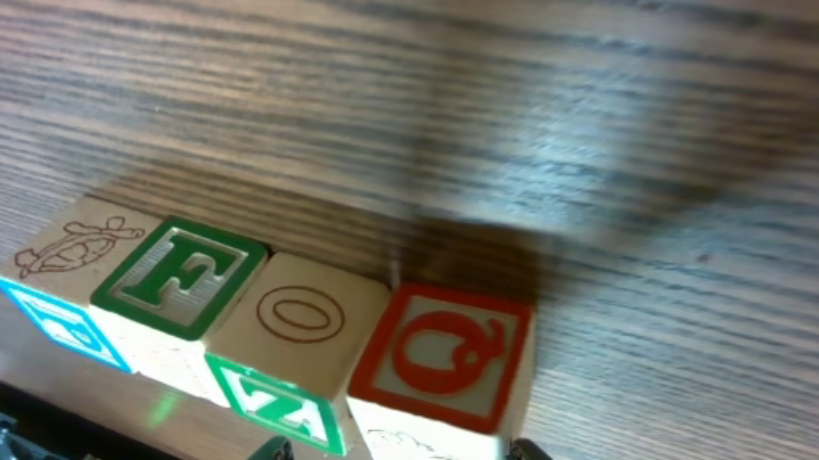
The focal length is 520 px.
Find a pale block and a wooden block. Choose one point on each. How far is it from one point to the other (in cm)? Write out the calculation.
Pale block: at (166, 300), depth ≈ 11.1 cm
Wooden block: at (293, 335), depth ≈ 10.7 cm
Gap in the image plane ≈ 2.9 cm
Depth gap = 11.1 - 10.7 = 0.4 cm
Straight-line distance = √(gap in the image plane² + depth gap²) = √(2.9² + 0.4²) = 2.9 cm
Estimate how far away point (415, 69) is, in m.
0.07
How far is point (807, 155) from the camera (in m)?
0.06
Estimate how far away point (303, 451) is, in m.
0.23
